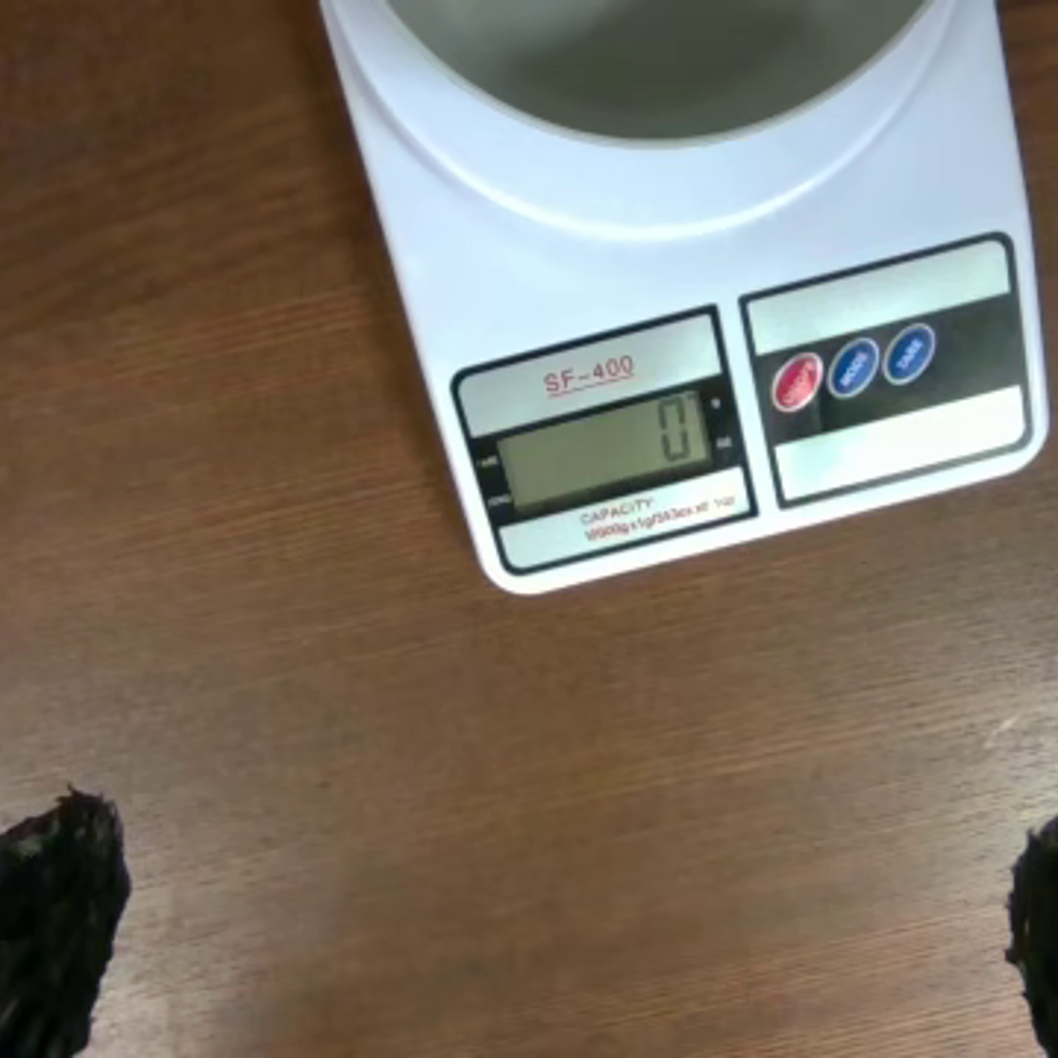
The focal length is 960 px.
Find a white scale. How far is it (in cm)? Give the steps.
Pixel: (739, 374)
Edges: (403, 305), (1018, 151)
Apparent size = √((1018 − 403)² + (305 − 151)²) = 634 px
True size ≈ 15.3 cm
Distance = focal length × true size / apparent size = 960 × 15.3 / 634 = 23.2 cm
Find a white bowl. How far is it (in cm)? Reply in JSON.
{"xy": [645, 54], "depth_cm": 20.4}
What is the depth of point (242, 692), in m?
0.273
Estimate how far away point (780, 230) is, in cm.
23.0
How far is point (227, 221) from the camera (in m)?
0.251
